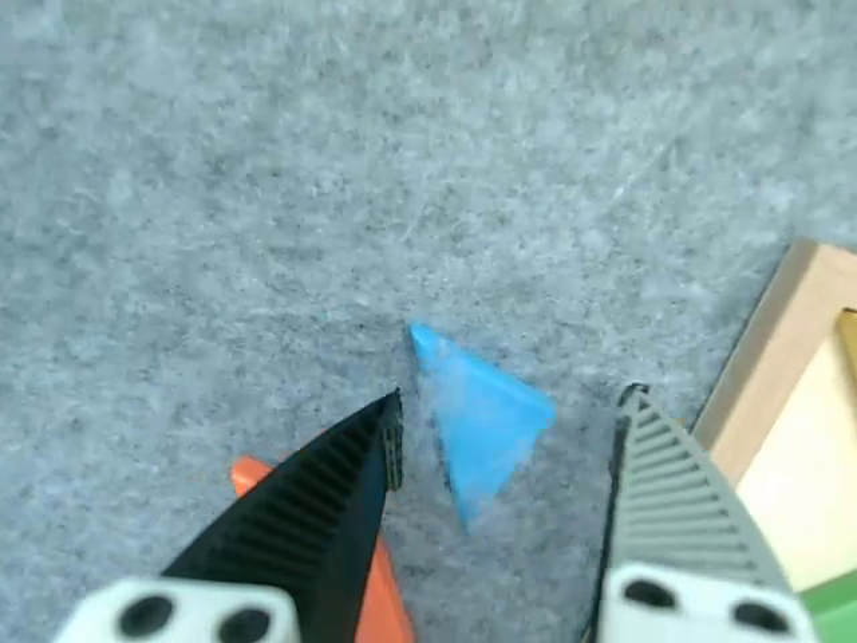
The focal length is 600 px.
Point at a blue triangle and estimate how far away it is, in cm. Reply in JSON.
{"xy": [492, 415], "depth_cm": 12.8}
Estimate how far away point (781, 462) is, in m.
0.135
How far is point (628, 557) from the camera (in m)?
0.081
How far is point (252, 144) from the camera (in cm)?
11.5
